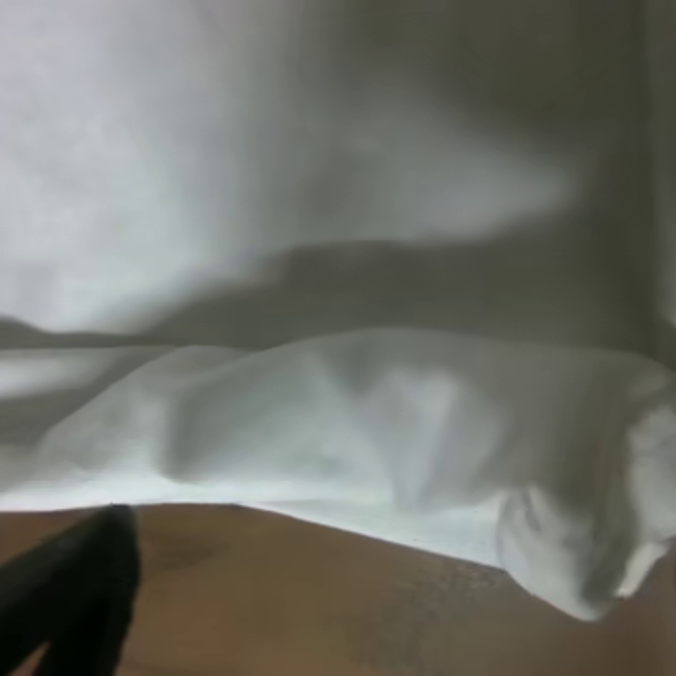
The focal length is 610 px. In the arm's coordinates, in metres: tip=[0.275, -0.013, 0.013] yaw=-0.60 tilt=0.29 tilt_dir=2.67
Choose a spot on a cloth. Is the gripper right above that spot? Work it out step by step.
Cloth: at (314, 260)
Where the gripper would land: (435, 483)
Error right in the image ≈ -0.026 m
Error up in the image ≈ 0.037 m
Image right, in the arm's axes = (cos(yaw), sin(yaw)) = (cos(-0.60), sin(-0.60)) = (0.825, -0.565)
Image up, in the arm's axes = (-sin(yaw), cos(yaw)) = (0.565, 0.825)
Move = error right × image right + error up × image up = -0.026 × (0.825, -0.565) + 0.037 × (0.565, 0.825) = (-0.001, 0.045) m
Goal = tip + move = (0.275, -0.013) + (-0.001, 0.045) = (0.274, 0.032) m
Distance to move = √((-0.001)² + 0.045²) = 0.045 m
Lined up (within 0.02 m)? 0.045 ≥ 0.02, so no
